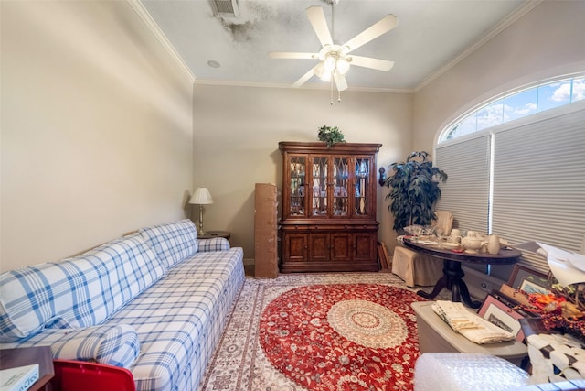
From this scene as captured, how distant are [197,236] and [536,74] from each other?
14.3ft

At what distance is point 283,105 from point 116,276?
3283mm

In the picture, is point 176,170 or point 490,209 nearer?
point 490,209

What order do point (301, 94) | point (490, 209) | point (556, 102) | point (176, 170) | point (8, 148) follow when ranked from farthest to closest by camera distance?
point (301, 94), point (176, 170), point (490, 209), point (556, 102), point (8, 148)

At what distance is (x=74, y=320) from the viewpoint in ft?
3.67

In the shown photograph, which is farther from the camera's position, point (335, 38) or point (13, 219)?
point (335, 38)

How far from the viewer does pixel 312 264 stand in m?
3.30

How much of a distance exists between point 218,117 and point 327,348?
11.8 ft

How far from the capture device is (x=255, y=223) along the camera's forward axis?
3.07m

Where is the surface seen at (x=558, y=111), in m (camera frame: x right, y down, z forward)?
(2.37, -0.75, 1.84)

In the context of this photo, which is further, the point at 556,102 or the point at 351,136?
the point at 351,136

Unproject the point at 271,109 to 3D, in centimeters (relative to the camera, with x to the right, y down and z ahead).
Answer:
(-37, -153, 365)

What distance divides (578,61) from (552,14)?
0.55 metres

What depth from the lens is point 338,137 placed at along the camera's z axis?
3312 mm

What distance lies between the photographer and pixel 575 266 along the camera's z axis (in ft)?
3.12

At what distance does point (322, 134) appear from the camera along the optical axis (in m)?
3.34

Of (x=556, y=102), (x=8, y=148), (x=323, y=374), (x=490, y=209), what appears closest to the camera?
(x=8, y=148)

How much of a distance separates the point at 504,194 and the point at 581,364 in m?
2.09

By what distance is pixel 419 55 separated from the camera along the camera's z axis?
9.23ft

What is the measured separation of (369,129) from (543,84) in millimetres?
2074

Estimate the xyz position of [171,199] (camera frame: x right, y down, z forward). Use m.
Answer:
(-1.70, 0.05, 2.89)

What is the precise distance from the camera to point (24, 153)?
1.20m

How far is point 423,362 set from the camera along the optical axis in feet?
3.55
